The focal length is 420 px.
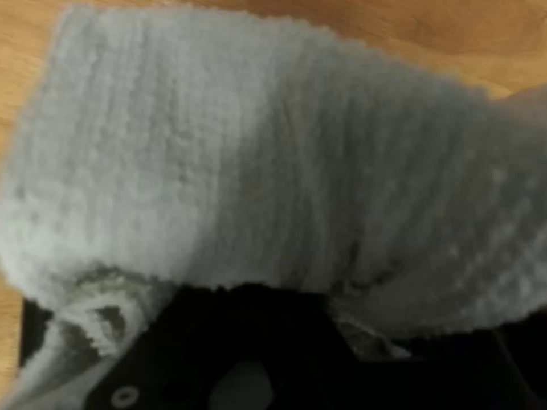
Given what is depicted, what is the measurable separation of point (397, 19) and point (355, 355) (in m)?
0.205

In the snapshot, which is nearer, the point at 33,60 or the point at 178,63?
the point at 178,63

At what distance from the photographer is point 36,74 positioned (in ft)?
0.689

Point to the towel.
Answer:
(172, 147)

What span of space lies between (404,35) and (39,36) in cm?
19.2

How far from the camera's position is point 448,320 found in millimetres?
95

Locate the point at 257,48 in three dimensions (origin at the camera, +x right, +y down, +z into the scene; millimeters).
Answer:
(-5, -45, 121)

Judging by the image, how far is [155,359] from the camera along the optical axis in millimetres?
86

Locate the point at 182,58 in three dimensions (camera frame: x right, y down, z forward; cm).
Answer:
(-2.6, -4.2, 11.9)

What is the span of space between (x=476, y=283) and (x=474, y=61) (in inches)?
7.87

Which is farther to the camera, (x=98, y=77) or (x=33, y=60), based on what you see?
(x=33, y=60)

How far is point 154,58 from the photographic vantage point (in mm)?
119

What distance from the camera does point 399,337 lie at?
0.322 ft

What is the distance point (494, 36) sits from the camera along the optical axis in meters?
0.246

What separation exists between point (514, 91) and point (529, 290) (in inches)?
8.30

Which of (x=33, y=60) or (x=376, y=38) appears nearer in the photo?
(x=33, y=60)

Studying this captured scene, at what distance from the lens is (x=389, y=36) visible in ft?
0.771

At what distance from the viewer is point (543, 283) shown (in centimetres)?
9.2
